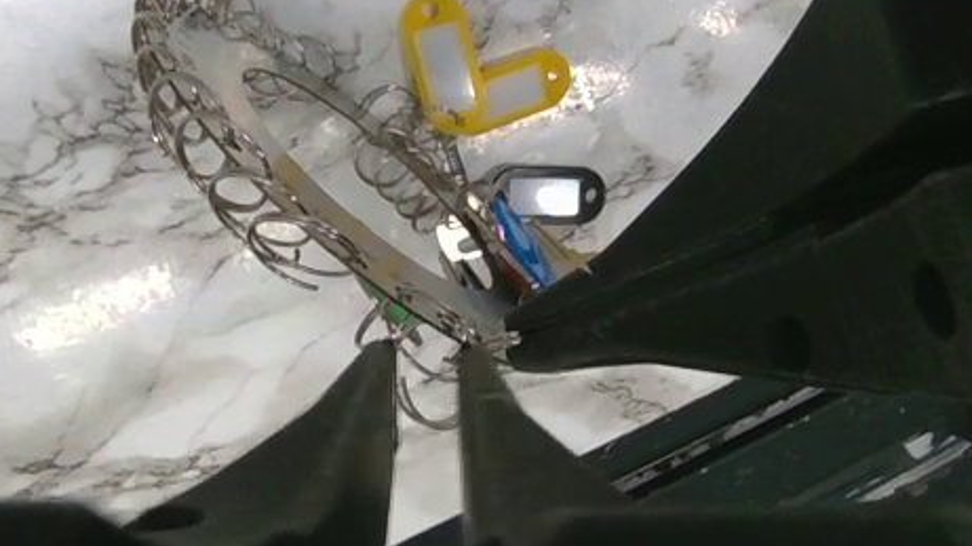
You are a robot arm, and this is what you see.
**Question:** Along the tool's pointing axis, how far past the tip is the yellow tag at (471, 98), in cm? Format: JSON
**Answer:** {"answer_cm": 14.7}

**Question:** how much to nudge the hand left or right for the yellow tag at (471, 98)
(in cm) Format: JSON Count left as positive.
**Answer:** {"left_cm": -1.0}

